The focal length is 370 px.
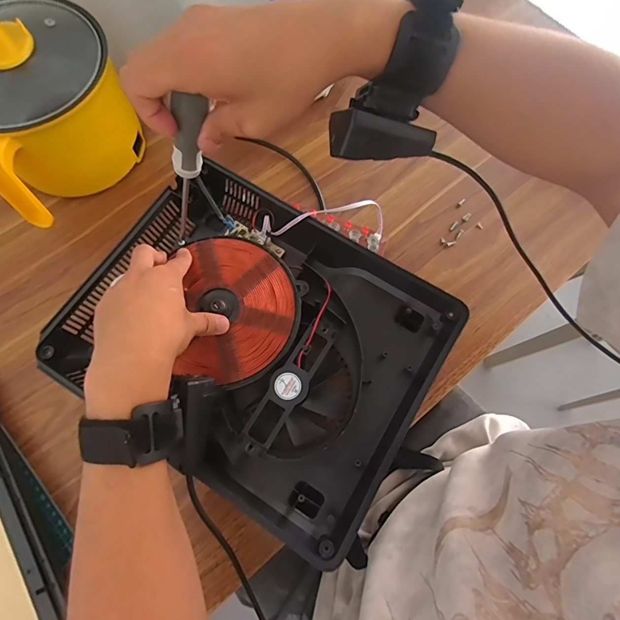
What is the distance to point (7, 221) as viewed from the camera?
45.4 centimetres

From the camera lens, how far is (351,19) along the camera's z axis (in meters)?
0.196

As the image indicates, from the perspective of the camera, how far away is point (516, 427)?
53.0 cm

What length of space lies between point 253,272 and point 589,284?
0.938 ft

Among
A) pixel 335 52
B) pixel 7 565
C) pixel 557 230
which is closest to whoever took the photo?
pixel 335 52

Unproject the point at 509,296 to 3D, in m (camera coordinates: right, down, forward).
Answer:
(0.234, -0.015, 0.439)

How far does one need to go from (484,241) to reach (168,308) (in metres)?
0.374

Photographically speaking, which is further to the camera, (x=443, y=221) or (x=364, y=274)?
(x=443, y=221)

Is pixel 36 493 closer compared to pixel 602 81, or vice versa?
pixel 602 81

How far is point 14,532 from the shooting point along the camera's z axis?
0.334 metres

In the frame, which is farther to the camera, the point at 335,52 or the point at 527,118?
the point at 527,118

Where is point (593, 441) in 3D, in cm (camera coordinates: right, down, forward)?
(18.9, 8.8, 25.0)

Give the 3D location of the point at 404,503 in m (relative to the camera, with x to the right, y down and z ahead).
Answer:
(0.098, 0.201, 0.389)

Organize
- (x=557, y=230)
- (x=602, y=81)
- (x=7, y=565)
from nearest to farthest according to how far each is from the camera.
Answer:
(x=602, y=81)
(x=7, y=565)
(x=557, y=230)

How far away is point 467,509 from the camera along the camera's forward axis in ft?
1.045

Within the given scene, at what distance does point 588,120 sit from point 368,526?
0.453 metres

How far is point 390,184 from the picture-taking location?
479 mm

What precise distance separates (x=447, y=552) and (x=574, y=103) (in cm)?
31.9

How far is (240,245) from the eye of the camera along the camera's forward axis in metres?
0.395

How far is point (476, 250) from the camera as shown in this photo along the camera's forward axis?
454mm

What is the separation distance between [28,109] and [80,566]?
0.473 m

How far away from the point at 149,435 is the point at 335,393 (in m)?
0.198

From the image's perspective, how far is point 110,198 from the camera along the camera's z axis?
1.530 ft
